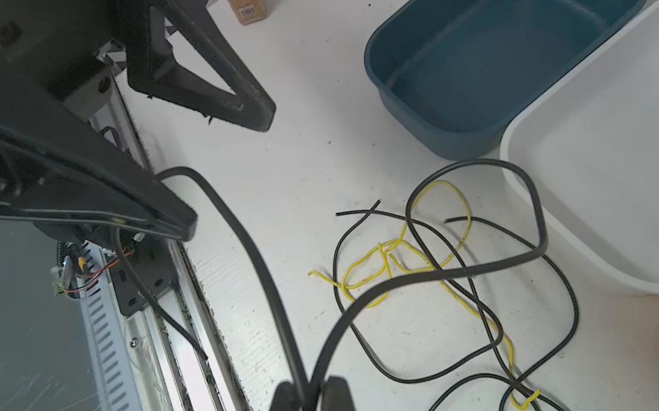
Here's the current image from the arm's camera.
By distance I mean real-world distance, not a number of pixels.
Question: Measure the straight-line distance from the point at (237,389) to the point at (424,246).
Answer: 8.8 in

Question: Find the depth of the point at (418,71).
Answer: 18.5 in

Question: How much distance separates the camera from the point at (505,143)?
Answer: 13.5 in

